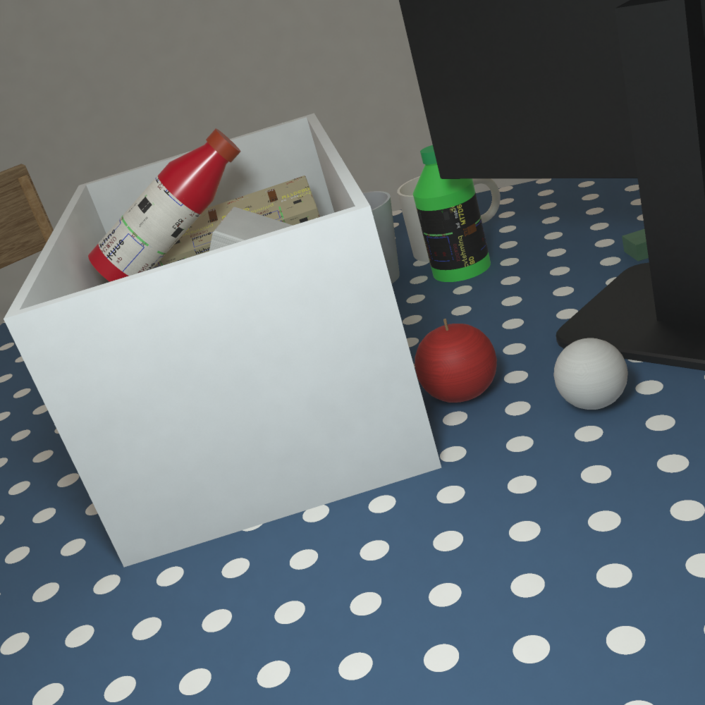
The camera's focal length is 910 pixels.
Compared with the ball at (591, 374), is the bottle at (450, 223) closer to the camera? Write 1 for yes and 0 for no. 0
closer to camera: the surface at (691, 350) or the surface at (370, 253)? surface at (370, 253)
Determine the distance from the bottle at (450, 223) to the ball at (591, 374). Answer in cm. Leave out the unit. 35.0
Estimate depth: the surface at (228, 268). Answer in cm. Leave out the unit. 62.2
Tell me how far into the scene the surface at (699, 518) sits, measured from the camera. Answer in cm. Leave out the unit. 58.4
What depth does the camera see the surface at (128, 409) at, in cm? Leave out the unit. 65.4
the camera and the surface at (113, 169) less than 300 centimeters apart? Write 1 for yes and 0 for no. 0
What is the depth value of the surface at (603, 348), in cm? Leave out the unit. 70.1
